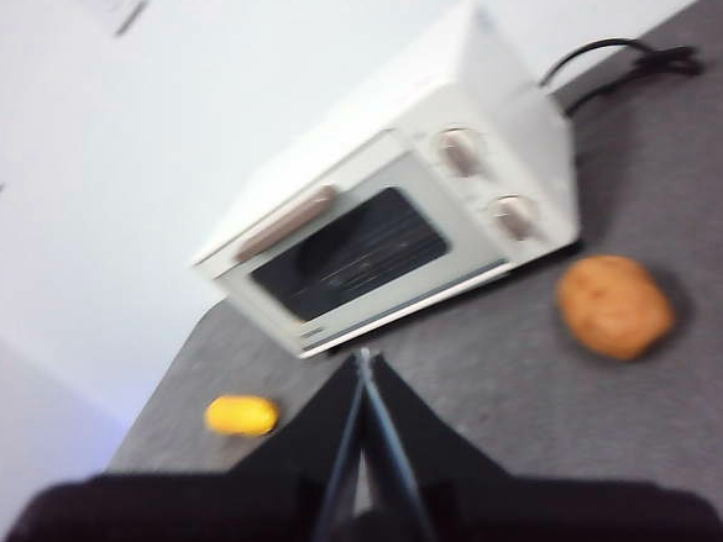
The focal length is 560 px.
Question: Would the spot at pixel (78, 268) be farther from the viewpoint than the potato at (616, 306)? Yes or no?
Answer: yes

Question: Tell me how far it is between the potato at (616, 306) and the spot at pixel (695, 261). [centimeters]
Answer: 9.6 cm

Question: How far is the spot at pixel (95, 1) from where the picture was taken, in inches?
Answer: 33.2 in

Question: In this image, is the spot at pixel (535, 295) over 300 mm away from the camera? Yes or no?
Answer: yes

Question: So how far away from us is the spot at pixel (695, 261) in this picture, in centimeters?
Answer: 40.8 cm

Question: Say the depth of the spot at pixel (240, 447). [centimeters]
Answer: 68.9 cm

